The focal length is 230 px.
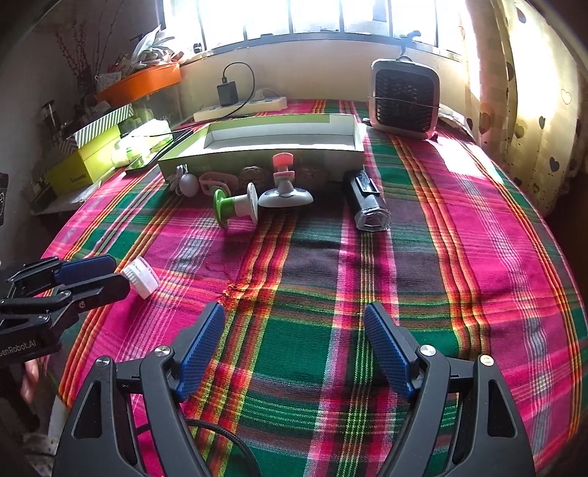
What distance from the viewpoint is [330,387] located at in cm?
9.6

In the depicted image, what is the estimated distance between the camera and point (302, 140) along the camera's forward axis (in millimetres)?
303

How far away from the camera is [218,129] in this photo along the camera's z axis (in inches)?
13.25

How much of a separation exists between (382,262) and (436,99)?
0.302 meters

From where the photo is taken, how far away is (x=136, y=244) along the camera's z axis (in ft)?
0.614

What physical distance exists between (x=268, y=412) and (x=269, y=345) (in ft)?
0.125

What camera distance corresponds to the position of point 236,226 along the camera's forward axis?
187 mm

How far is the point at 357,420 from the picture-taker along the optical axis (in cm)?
8.2

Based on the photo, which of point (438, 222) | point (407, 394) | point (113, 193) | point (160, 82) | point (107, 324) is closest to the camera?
point (407, 394)

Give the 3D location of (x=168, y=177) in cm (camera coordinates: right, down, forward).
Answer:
(-15.1, -8.3, 23.7)

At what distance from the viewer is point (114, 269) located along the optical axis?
0.148 metres

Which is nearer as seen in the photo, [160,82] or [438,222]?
[438,222]

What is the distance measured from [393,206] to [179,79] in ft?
2.418

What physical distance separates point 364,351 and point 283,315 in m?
0.050

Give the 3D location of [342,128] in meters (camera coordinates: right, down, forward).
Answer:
(0.075, -0.177, 0.303)

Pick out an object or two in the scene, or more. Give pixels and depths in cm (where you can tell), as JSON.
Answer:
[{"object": "open white-and-green box", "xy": [272, 143]}, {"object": "green-and-white spool", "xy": [235, 206], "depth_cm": 17.0}, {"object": "black torch", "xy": [365, 201], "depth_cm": 16.3}, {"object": "charger", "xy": [226, 94], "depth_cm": 48.2}, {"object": "grey heater", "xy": [402, 97], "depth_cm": 26.3}]

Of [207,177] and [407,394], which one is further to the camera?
[207,177]

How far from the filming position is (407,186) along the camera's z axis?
21.1 centimetres
